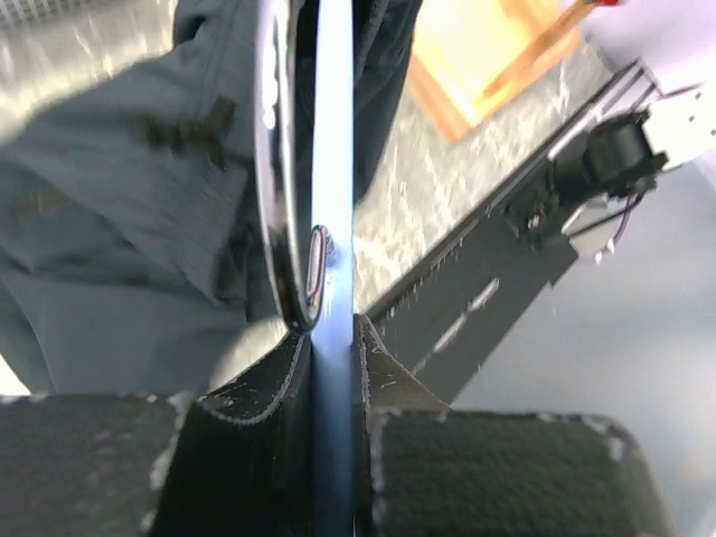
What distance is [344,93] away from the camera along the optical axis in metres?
0.128

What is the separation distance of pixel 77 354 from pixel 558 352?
0.499m

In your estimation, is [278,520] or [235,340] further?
[235,340]

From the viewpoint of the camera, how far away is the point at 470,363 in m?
0.484

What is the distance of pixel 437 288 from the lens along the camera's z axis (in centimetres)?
49.0

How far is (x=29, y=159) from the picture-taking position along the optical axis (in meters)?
0.328

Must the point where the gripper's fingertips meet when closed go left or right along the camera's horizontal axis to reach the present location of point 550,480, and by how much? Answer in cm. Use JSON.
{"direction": "right", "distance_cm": 2.0}

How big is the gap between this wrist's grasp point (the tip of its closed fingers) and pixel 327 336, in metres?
0.040

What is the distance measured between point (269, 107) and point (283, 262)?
22 millimetres

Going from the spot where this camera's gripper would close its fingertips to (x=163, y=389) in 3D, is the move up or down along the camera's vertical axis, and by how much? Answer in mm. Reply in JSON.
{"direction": "down", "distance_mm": 76}

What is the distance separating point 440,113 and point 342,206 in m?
0.443

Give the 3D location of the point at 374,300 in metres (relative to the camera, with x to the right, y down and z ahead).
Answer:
(0.019, 0.031, 0.465)

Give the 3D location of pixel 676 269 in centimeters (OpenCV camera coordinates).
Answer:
(46.0, -0.3, 62.2)

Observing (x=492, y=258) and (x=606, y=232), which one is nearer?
(x=492, y=258)

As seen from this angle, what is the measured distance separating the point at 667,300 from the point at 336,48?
65.4 centimetres

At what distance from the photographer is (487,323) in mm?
500

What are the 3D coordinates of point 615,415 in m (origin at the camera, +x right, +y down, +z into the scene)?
(0.321, 0.179, 0.536)

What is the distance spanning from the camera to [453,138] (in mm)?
526

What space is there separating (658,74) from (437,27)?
1.264 ft

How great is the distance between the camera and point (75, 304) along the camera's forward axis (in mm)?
342

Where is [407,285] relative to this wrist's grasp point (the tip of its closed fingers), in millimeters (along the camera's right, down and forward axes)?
(62, -2, 332)

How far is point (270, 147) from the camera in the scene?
61 mm

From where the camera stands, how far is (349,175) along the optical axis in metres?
0.121

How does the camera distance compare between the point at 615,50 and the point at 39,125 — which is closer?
the point at 39,125

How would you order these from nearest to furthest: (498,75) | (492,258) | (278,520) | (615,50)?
(278,520) < (492,258) < (498,75) < (615,50)

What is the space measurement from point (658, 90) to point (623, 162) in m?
0.361

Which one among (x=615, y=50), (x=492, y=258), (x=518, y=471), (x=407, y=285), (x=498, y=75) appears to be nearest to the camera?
(x=518, y=471)
